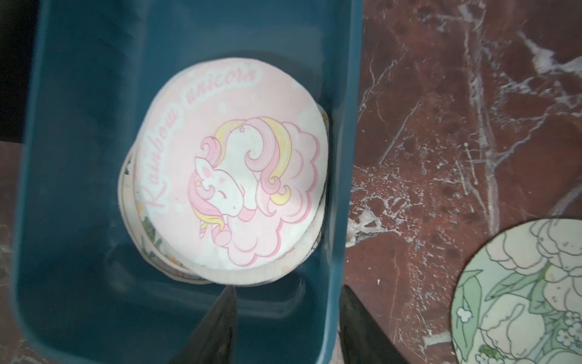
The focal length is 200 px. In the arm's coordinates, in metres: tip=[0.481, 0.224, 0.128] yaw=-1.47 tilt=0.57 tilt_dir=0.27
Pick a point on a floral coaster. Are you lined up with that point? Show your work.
Floral coaster: pixel (519, 298)
Where the gripper would land: (296, 254)
Gap right in the picture ~ 0.192 m
Gap up in the picture ~ -0.034 m
Picture right, in the arm's axes = (cos(yaw), sin(yaw)) = (cos(-1.47), sin(-1.47)) = (0.101, -0.995)
Picture up, in the arm's axes = (-sin(yaw), cos(yaw)) = (0.995, 0.101)
Move = gap right * picture right + gap up * picture up = 0.192 * (0.101, -0.995) + (-0.034) * (0.995, 0.101) = (-0.014, -0.194) m
Goal = tip + move = (0.481, 0.224) + (-0.014, -0.194) = (0.467, 0.030) m
Distance to move = sqrt((-0.014)**2 + (-0.194)**2) = 0.195 m
Lined up (within 0.02 m)? 0.195 >= 0.02, so no
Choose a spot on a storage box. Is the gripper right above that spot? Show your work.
Storage box: pixel (346, 126)
Where the gripper would land: (296, 254)
Gap right in the picture ~ 0.034 m
Gap up in the picture ~ 0.086 m
Picture right, in the arm's axes = (cos(yaw), sin(yaw)) = (cos(-1.47), sin(-1.47)) = (0.101, -0.995)
Picture up, in the arm's axes = (-sin(yaw), cos(yaw)) = (0.995, 0.101)
Move = gap right * picture right + gap up * picture up = 0.034 * (0.101, -0.995) + 0.086 * (0.995, 0.101) = (0.089, -0.025) m
Goal = tip + move = (0.481, 0.224) + (0.089, -0.025) = (0.570, 0.199) m
Distance to move = sqrt(0.089**2 + (-0.025)**2) = 0.092 m
Lined up (within 0.02 m)? 0.092 >= 0.02, so no
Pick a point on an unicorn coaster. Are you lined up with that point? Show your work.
Unicorn coaster: pixel (230, 163)
Where the gripper would land: (296, 254)
Gap right in the picture ~ -0.060 m
Gap up in the picture ~ 0.071 m
Picture right, in the arm's axes = (cos(yaw), sin(yaw)) = (cos(-1.47), sin(-1.47)) = (0.101, -0.995)
Picture up, in the arm's axes = (-sin(yaw), cos(yaw)) = (0.995, 0.101)
Move = gap right * picture right + gap up * picture up = -0.060 * (0.101, -0.995) + 0.071 * (0.995, 0.101) = (0.065, 0.067) m
Goal = tip + move = (0.481, 0.224) + (0.065, 0.067) = (0.546, 0.291) m
Distance to move = sqrt(0.065**2 + 0.067**2) = 0.093 m
Lined up (within 0.02 m)? 0.093 >= 0.02, so no
